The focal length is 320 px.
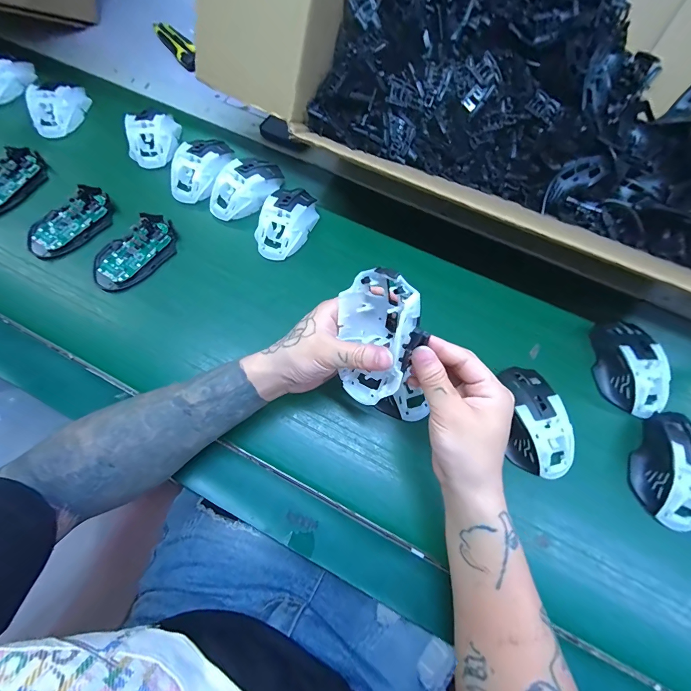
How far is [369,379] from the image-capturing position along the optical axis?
28.8 centimetres

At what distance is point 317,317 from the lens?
287mm

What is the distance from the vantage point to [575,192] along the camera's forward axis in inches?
15.92

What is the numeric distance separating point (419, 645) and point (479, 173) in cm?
58.8

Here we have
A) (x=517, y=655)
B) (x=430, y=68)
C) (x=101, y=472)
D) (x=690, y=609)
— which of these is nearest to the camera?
(x=517, y=655)

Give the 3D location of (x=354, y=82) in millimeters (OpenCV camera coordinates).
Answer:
(11, -297, 367)

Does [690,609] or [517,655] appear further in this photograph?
[690,609]

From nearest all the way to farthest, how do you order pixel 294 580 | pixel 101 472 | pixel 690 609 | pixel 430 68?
pixel 101 472 → pixel 690 609 → pixel 430 68 → pixel 294 580

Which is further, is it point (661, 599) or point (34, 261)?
point (34, 261)

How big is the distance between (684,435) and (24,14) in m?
1.069

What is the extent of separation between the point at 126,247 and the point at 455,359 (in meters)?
0.421

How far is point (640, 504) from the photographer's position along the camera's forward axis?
0.334 meters

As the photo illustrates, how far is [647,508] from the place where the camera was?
1.084ft

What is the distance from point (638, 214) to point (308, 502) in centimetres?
51.0

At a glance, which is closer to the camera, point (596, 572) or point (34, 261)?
point (596, 572)

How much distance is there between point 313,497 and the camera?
1.089 ft

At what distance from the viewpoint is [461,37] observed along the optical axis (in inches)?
14.77

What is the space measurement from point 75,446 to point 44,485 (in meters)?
0.034

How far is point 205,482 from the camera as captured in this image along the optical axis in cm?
33.4

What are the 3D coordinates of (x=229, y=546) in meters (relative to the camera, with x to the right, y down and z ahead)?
(-0.154, 0.268, 0.432)

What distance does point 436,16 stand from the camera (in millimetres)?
362

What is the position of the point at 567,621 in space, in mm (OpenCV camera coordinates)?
(205, 255, 300)

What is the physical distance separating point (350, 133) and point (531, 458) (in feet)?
1.324
